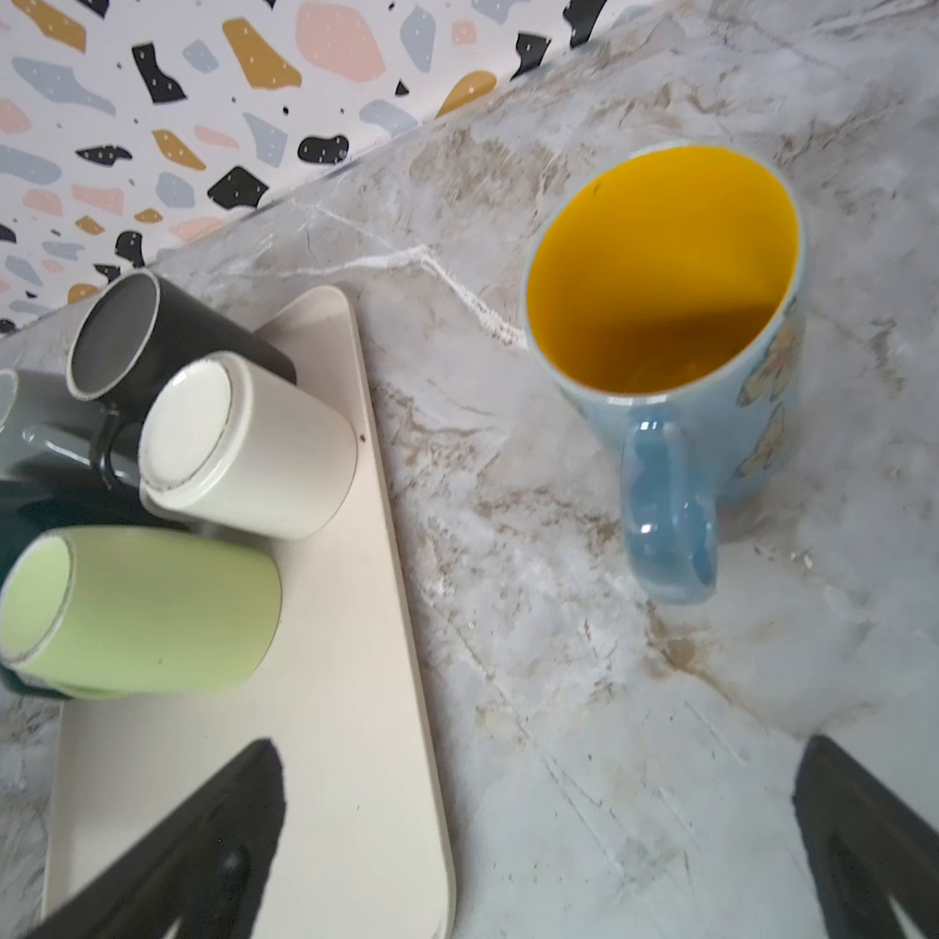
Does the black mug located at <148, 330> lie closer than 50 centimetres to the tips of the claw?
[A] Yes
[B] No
A

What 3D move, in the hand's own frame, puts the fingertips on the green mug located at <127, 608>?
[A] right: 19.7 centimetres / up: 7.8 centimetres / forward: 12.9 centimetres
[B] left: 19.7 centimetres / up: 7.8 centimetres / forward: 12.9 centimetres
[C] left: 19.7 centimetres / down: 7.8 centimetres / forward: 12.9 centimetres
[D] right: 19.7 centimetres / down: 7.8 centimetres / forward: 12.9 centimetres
C

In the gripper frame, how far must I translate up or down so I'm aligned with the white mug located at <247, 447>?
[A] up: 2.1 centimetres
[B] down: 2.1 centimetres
B

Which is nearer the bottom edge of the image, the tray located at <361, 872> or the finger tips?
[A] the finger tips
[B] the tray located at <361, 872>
B

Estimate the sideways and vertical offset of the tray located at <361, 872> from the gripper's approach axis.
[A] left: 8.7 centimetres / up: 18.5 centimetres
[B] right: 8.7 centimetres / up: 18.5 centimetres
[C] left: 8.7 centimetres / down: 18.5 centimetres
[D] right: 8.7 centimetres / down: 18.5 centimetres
C

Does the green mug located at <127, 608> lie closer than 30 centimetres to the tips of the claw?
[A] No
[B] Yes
B

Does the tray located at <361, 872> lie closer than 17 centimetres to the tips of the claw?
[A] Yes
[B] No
B

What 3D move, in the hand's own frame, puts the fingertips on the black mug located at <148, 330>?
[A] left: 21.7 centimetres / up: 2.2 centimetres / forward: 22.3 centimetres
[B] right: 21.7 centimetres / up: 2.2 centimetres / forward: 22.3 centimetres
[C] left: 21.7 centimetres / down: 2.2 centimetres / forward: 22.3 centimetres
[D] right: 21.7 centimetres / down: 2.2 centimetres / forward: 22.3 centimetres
A

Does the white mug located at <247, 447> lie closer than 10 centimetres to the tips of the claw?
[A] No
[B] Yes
A

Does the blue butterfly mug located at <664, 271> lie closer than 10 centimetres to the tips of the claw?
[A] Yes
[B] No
B

